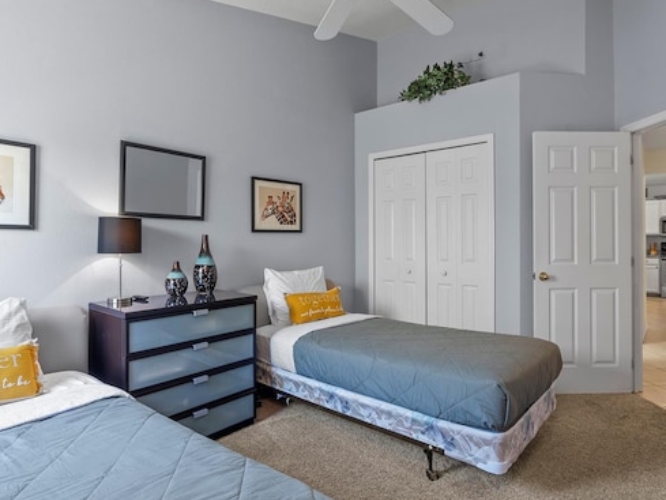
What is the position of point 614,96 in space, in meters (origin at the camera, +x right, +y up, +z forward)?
(2.38, 1.30, 3.49)

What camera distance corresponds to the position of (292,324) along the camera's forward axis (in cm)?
349

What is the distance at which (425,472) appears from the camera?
234 cm

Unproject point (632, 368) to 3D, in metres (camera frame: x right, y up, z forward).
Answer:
(2.43, -0.96, 3.39)

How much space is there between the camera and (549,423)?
2889mm

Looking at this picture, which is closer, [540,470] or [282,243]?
[540,470]

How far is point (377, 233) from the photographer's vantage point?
4.52 meters

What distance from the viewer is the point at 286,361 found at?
10.3ft

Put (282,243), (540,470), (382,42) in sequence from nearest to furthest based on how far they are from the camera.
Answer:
(540,470)
(282,243)
(382,42)

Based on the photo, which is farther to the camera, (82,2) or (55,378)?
(82,2)

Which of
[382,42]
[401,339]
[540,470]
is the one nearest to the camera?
[540,470]

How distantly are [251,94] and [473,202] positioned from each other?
2.18m

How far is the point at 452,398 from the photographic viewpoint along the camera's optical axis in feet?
7.20

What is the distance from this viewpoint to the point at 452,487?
2.20 metres

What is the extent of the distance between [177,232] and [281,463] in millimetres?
1855

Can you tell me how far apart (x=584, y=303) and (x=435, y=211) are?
4.88ft

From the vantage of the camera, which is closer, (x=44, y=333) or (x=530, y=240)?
(x=44, y=333)

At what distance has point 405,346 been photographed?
2.66 metres

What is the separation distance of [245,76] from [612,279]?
11.5 ft

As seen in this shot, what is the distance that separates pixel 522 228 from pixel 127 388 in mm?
3039

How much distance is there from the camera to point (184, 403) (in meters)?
2.76

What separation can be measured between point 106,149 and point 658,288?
1002 centimetres

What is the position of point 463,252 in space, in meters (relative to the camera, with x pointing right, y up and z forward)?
(1.19, -0.02, 3.89)
